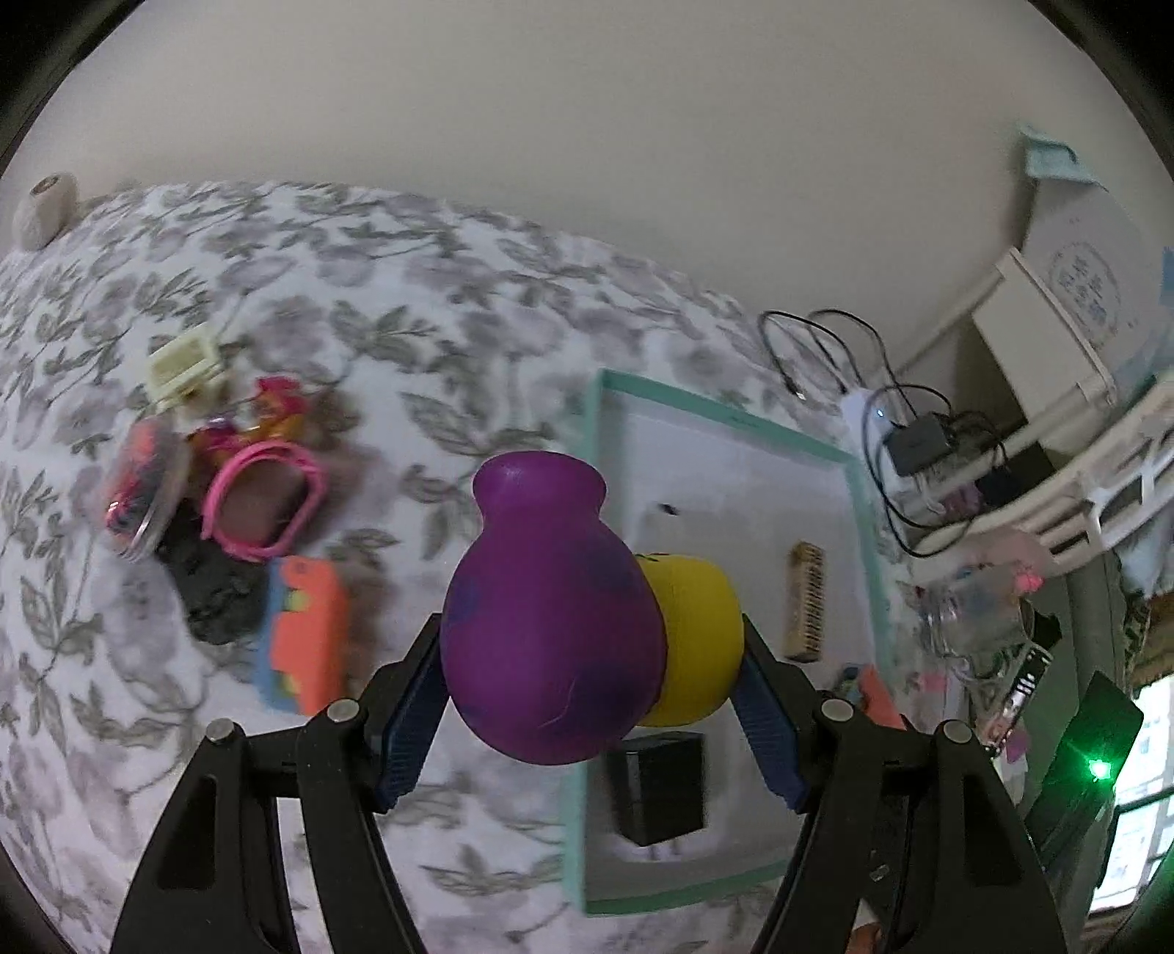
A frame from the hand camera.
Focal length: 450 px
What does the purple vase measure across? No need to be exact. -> 44 millimeters
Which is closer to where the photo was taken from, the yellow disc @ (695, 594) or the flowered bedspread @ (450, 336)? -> The yellow disc
